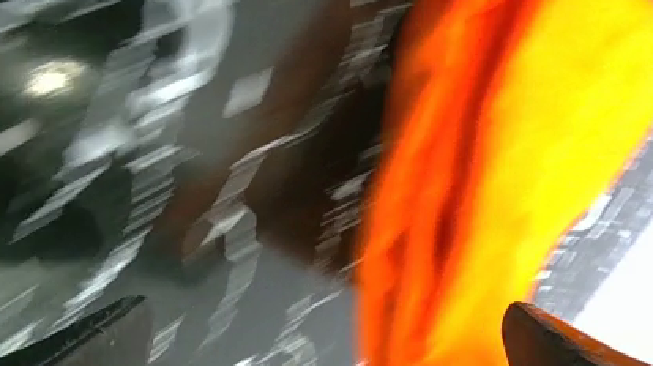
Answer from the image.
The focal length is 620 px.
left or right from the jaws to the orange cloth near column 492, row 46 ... right
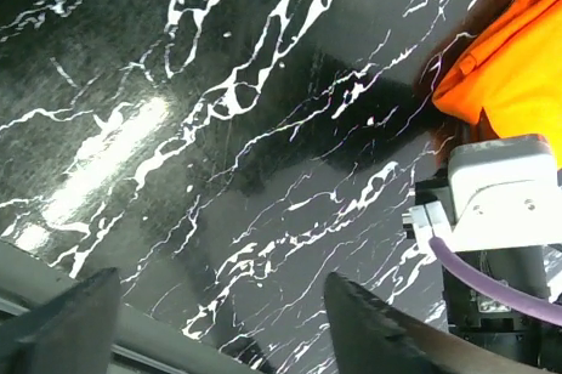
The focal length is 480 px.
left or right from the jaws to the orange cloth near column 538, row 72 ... right
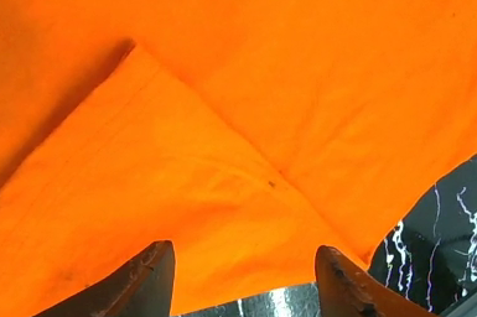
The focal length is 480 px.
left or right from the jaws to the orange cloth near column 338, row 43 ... right
